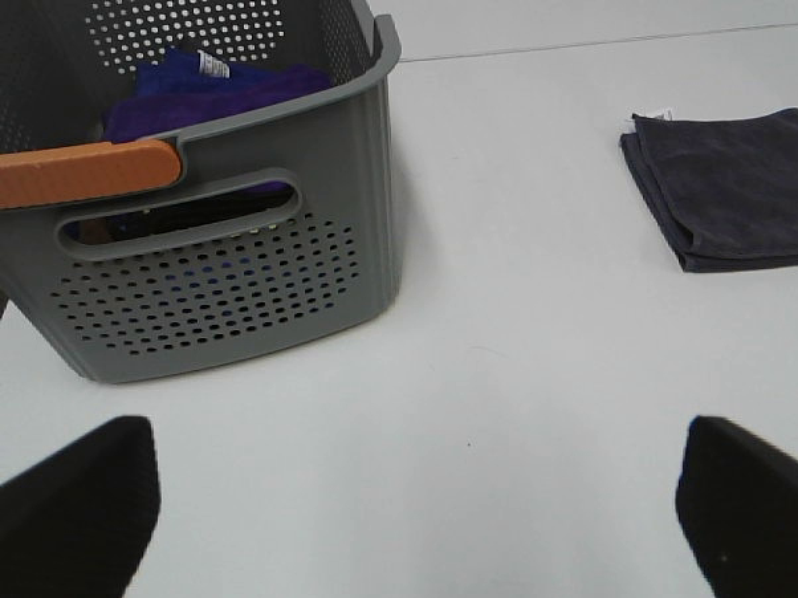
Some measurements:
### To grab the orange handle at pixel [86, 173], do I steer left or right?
left

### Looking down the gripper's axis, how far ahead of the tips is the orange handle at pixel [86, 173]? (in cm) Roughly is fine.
approximately 19 cm

